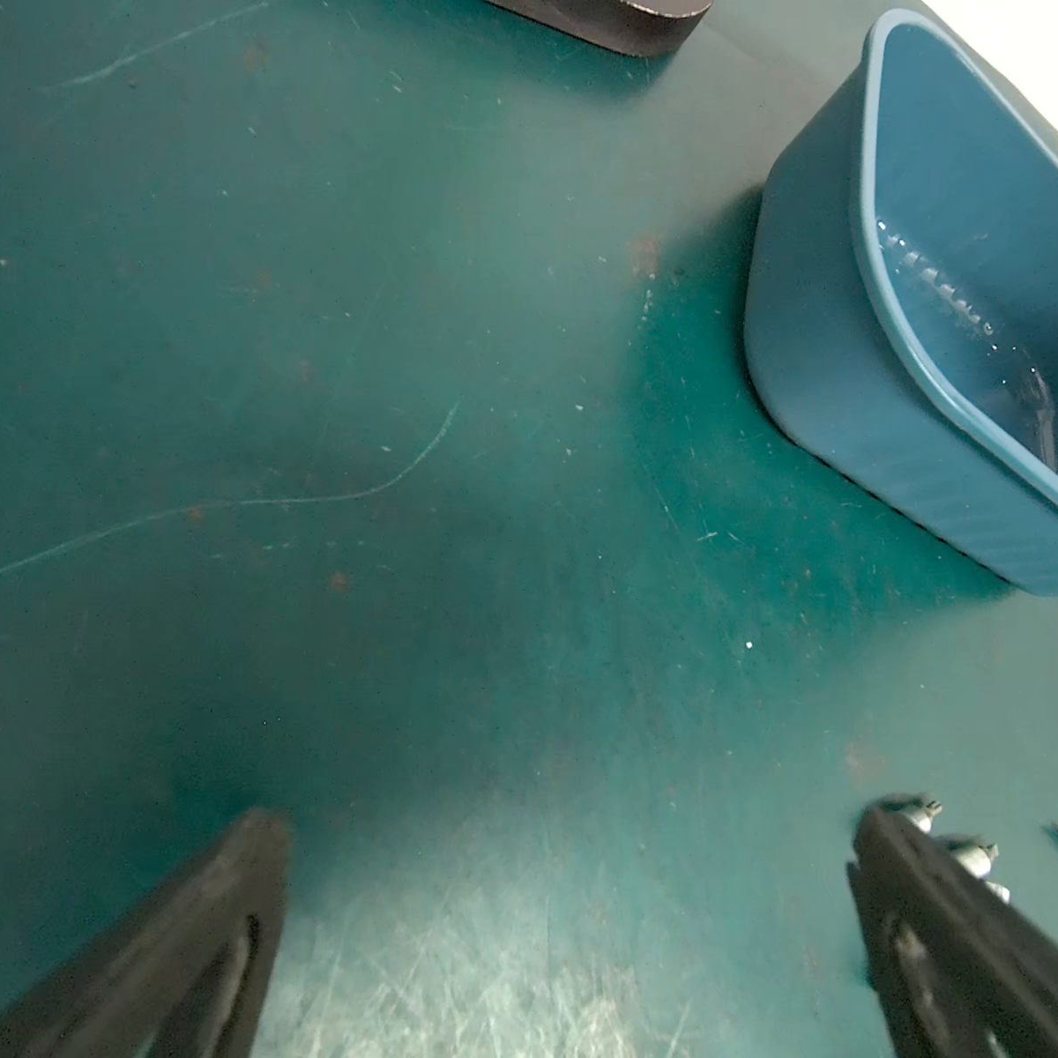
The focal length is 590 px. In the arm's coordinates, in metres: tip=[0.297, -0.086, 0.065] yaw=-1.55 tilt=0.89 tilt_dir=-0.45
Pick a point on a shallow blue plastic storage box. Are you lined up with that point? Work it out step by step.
Shallow blue plastic storage box: at (966, 346)
Spot straight below the gripper: (465, 805)
Gap right in the picture ≈ 0.249 m
Gap up in the picture ≈ 0.183 m
Picture right, in the arm's axes = (cos(yaw), sin(yaw)) = (cos(-1.55), sin(-1.55)) = (0.021, -1.000)
Picture up, in the arm's axes = (-sin(yaw), cos(yaw)) = (1.000, 0.021)
Move = gap right × picture right + gap up × picture up = 0.249 × (0.021, -1.000) + 0.183 × (1.000, 0.021) = (0.188, -0.245) m
Goal = tip + move = (0.297, -0.086) + (0.188, -0.245) = (0.485, -0.331) m
Distance to move = √(0.188² + (-0.245)²) = 0.309 m
Lined up (within 0.02 m)? 0.309 ≥ 0.02, so no
